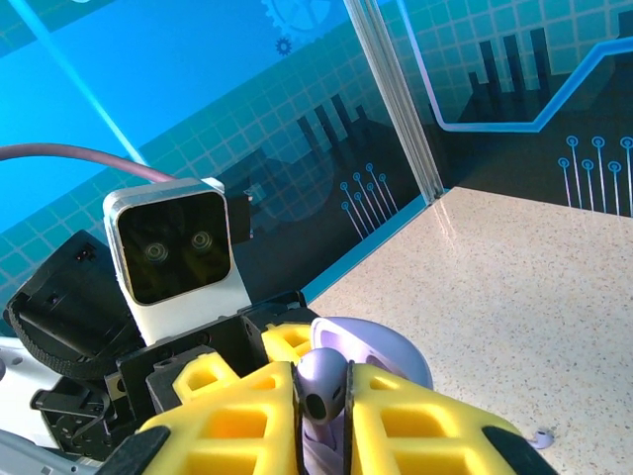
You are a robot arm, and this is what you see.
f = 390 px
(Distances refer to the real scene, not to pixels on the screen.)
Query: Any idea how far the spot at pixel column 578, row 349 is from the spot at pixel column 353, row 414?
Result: approx. 50.2 cm
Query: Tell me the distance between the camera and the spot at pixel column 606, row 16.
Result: approx. 45.9 cm
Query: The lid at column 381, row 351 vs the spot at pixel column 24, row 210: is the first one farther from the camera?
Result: nope
